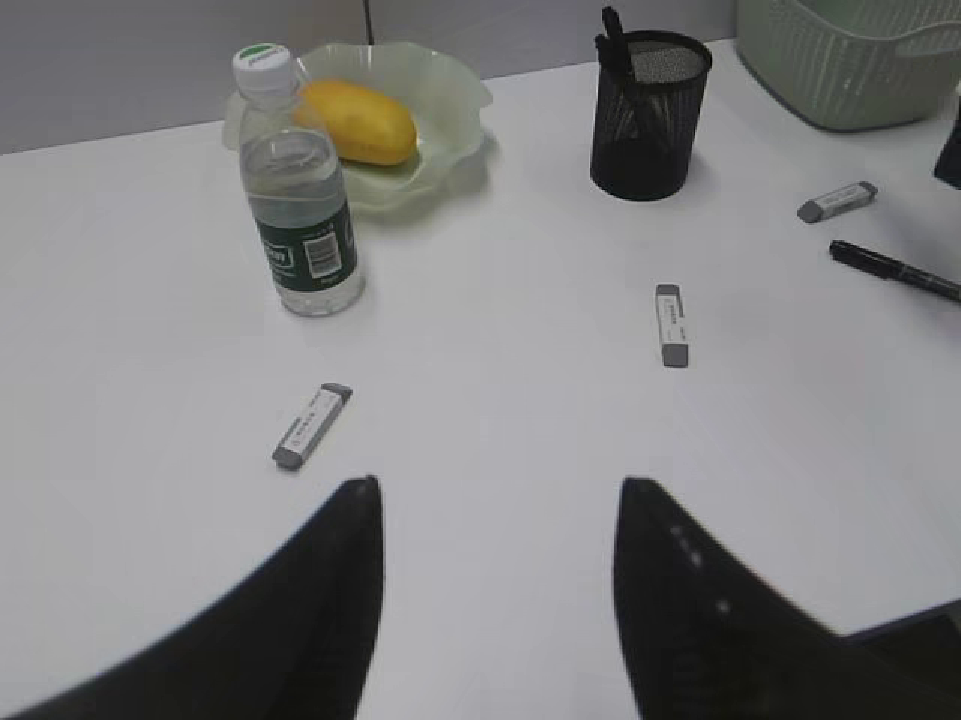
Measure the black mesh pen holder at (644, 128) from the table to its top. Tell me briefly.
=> The black mesh pen holder at (644, 128) stands 9.9 centimetres high.
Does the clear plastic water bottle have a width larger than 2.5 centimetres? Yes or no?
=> Yes.
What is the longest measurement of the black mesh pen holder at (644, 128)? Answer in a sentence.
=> Based on the photo, the length of the black mesh pen holder at (644, 128) is estimated at 12.3 centimetres.
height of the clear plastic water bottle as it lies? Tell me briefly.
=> The clear plastic water bottle stands 17.3 centimetres high.
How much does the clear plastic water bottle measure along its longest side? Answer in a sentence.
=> Along its longest axis, the clear plastic water bottle measures 17.2 centimetres.
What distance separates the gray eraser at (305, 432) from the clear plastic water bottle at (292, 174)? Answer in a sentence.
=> The direct distance between the gray eraser at (305, 432) and the clear plastic water bottle at (292, 174) works out to 14.9 centimetres.
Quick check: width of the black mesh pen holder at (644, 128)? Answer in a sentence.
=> Measured across, the black mesh pen holder at (644, 128) comes to 7.3 centimetres.
